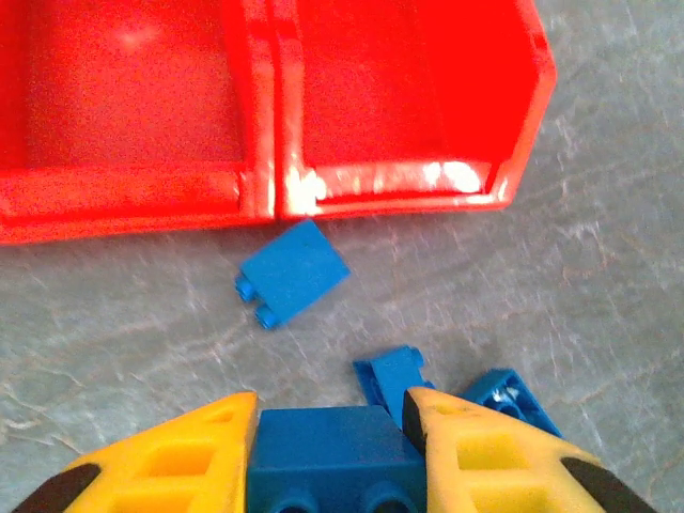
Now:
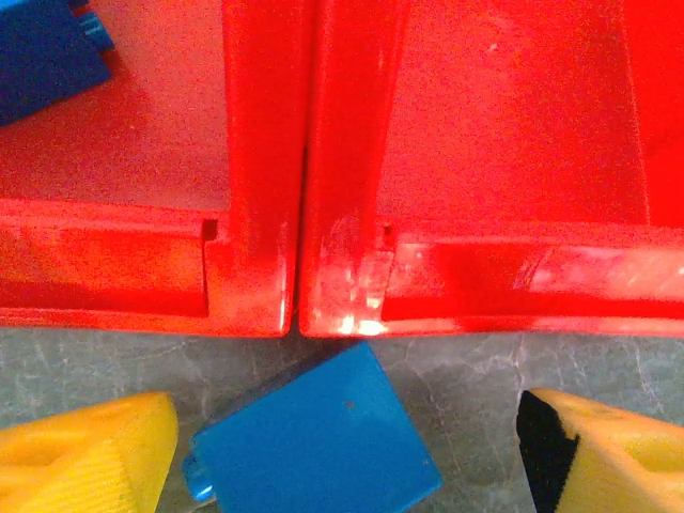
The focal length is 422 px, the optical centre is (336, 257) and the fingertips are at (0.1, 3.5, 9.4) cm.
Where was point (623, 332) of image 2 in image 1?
[432, 209]
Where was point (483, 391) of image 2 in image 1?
[376, 256]
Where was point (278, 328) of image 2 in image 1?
[271, 214]
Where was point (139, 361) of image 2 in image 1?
[195, 259]
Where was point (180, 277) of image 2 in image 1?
[227, 194]
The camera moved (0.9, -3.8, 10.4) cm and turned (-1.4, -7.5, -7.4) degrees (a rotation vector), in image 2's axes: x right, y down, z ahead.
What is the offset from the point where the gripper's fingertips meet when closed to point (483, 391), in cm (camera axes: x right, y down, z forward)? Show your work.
In image 1: (376, 256)
Lens distortion: small
Without the rotation = (376, 256) rotated by (1.4, 7.5, 7.4) degrees = (433, 254)
Shift in y = 254 − 391 = -137 px
Pixels from centre = 254 − 257 = -3 px
Depth = (focal length × move down − pixels from centre × move ahead) / shift = (422 × (-3.8) − (-3) × 10.4) / (-137) = (-1603.6 − (-31.2)) / (-137) = -1572.4 / (-137) = 11.5 cm
Right of the camera = (x − centre x) × depth / focal length = (483 − 336) × 11.5 / 422 = 4.0 cm
Down from the camera = (y − centre y) × depth / focal length = (391 − 257) × 11.5 / 422 = 3.7 cm
From the fingertips = (right, down, depth) − fingertips = (4.0, 3.7, 11.5) − (0.1, 3.5, 9.4) = (3.9, 0.2, 2.1) cm
Between the fingers? no
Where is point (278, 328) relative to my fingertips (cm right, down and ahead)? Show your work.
In image 1: (271, 214)
Lens distortion: small
Without the rotation = (271, 214) rotated by (1.4, 7.5, 7.4) degrees = (333, 200)
Shift in y = 200 − 328 = -128 px
Pixels from centre = 200 − 257 = -57 px
Depth = (focal length × move down − pixels from centre × move ahead) / shift = (422 × (-3.8) − (-57) × 10.4) / (-128) = (-1603.6 − (-592.8)) / (-128) = -1010.8 / (-128) = 7.9 cm
Right of the camera = (x − centre x) × depth / focal length = (278 − 336) × 7.9 / 422 = -1.1 cm
Down from the camera = (y − centre y) × depth / focal length = (328 − 257) × 7.9 / 422 = 1.3 cm
From the fingertips = (right, down, depth) − fingertips = (-1.1, 1.3, 7.9) − (0.1, 3.5, 9.4) = (-1.2, -2.2, -1.5) cm
Between the fingers? no
